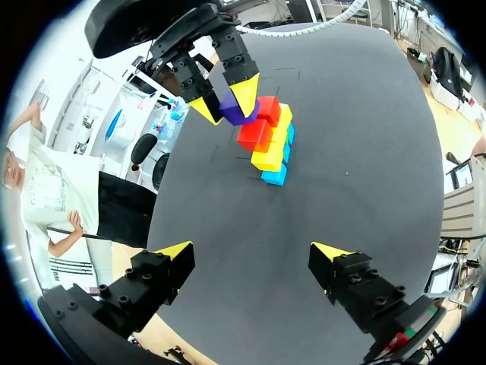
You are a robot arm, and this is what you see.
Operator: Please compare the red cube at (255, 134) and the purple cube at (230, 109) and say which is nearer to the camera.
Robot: purple cube
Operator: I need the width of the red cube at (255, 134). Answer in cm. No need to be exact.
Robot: 4
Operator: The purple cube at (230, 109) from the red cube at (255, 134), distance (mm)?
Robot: 40
